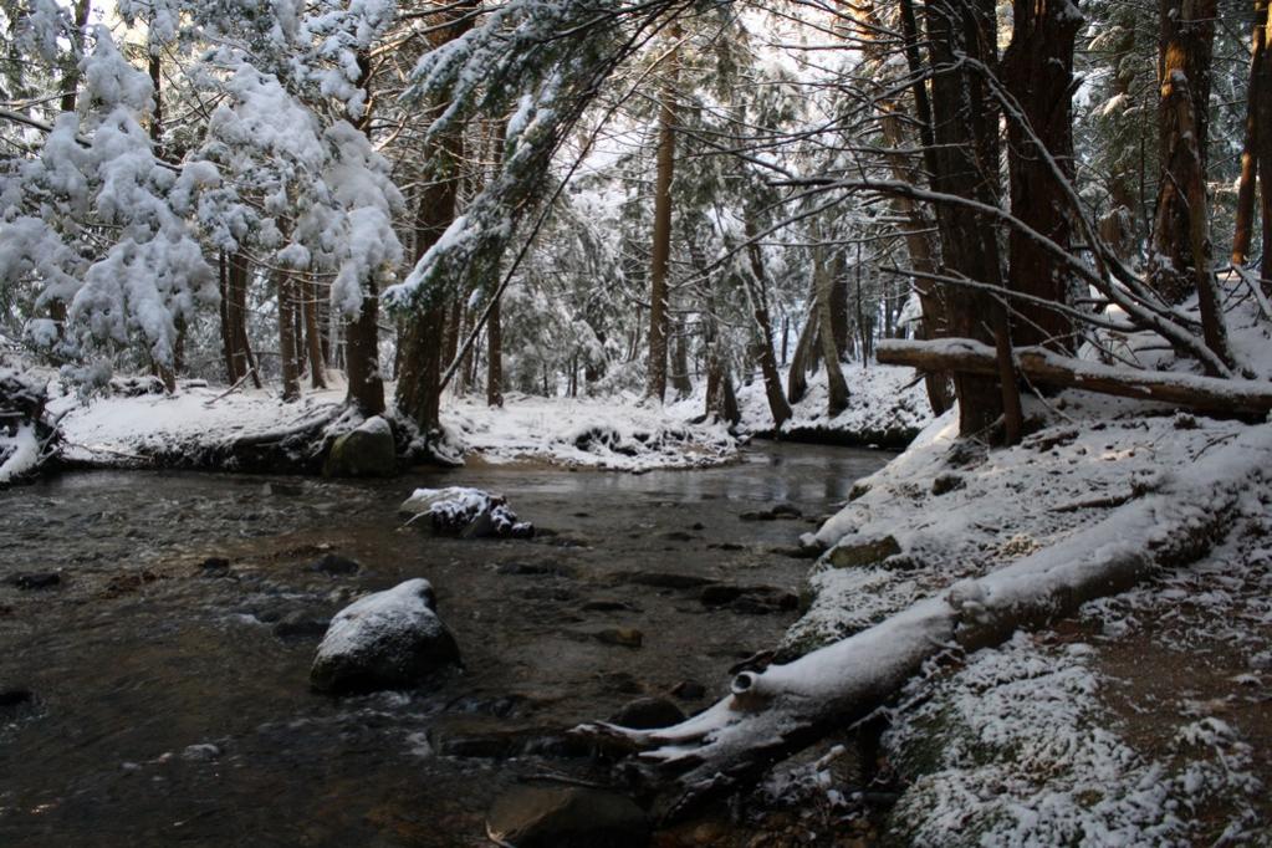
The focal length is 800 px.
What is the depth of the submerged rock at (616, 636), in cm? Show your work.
Opposite edges: (594, 634), (643, 641)
True size ≈ 31.6 cm
Size in the image = √((643 - 594)² + (641 - 634)²) = 49 px
Distance from the camera = focal length × true size / size in the image = 800 × 31.6 / 49 = 515.9 cm
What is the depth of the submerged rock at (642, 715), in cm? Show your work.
Opposite edges: (609, 719), (684, 713)
True size ≈ 35.3 cm
Size in the image = √((684 - 609)² + (719 - 713)²) = 75 px
Distance from the camera = focal length × true size / size in the image = 800 × 35.3 / 75 = 376.5 cm
